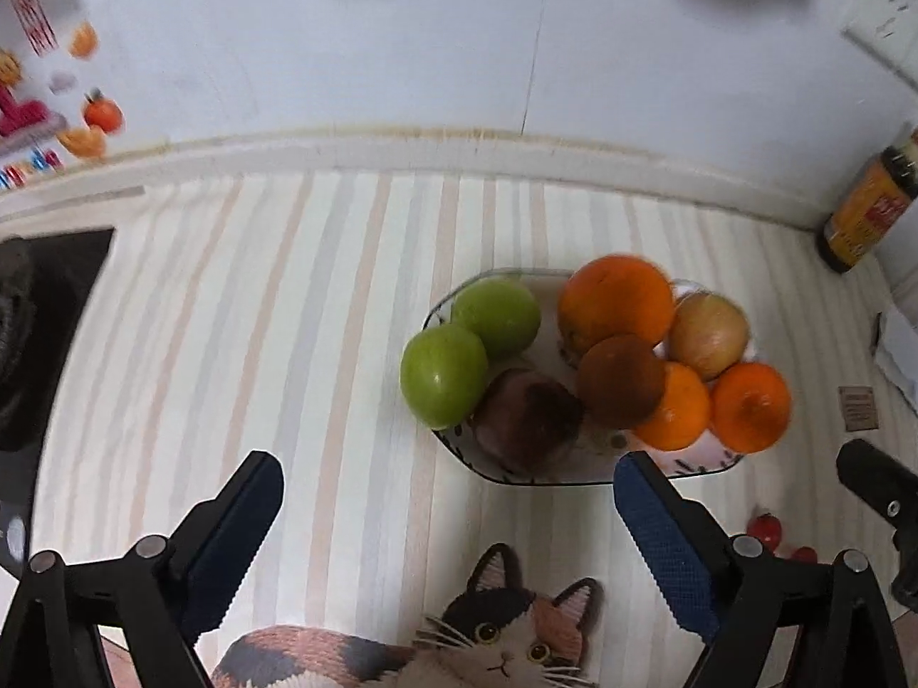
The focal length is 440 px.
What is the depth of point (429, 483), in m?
0.29
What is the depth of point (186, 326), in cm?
33.5
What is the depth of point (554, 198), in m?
0.40
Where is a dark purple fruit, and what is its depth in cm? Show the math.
Pixel: (525, 417)
Opposite edges: (494, 458), (557, 381)
Size in pixels = √((557 − 494)² + (458 − 381)²) = 99 px
Physical size ≈ 5.7 cm
Distance = focal length × physical size ÷ size in pixels = 440 × 5.7 ÷ 99 = 25.3 cm
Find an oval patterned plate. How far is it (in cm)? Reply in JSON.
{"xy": [557, 474], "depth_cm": 26.4}
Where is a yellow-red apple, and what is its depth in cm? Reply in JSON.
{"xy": [707, 332], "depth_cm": 26.9}
